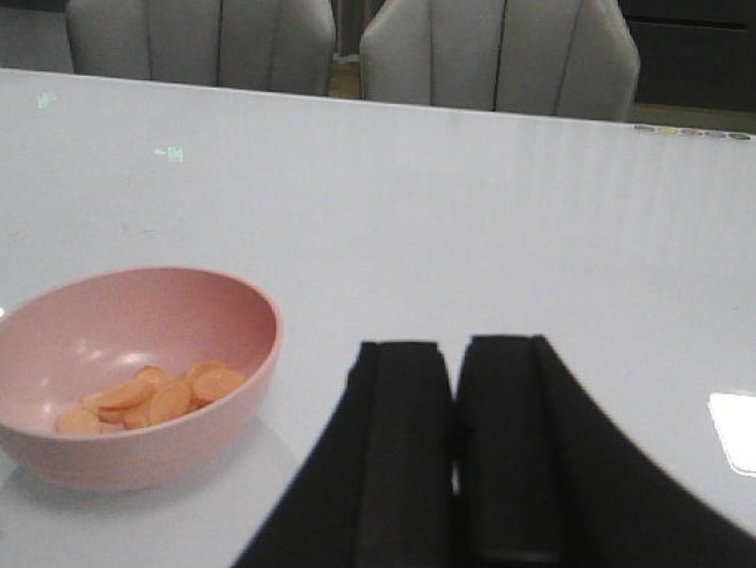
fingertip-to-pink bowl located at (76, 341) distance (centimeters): 32.4
